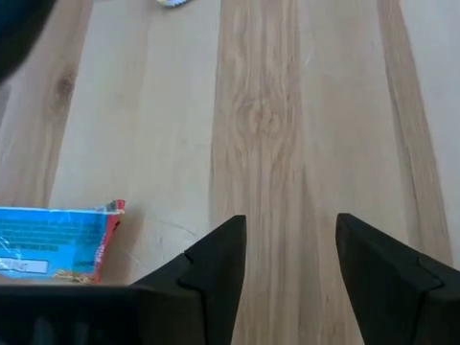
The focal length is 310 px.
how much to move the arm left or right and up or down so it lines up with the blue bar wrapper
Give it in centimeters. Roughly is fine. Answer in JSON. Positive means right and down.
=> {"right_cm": -12, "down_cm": 2}
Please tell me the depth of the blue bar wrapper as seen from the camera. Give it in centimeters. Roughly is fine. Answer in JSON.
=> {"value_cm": 14}
